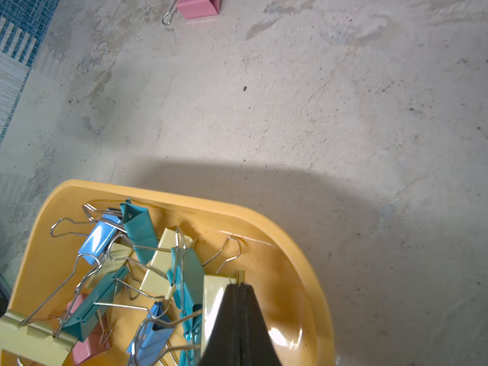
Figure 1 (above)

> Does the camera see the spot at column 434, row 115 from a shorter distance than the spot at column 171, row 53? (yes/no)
yes
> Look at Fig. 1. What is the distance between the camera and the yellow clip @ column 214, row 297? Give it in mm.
108
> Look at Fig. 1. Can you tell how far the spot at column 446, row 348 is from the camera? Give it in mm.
109
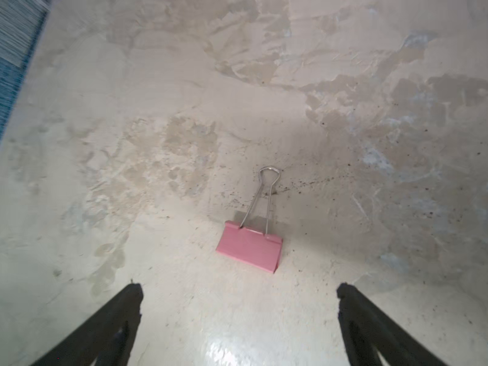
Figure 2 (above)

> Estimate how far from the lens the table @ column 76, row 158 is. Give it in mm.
281
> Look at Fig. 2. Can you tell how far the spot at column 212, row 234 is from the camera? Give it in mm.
199
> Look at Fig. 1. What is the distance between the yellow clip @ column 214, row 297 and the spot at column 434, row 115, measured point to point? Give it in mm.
166
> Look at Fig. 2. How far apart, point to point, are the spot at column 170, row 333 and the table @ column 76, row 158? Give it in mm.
249
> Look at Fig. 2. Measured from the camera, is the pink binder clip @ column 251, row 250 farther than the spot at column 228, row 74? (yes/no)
no
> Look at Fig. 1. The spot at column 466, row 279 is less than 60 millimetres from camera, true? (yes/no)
no
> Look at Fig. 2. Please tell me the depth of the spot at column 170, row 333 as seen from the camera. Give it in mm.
193
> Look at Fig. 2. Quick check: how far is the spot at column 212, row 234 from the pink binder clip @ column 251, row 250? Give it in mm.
43
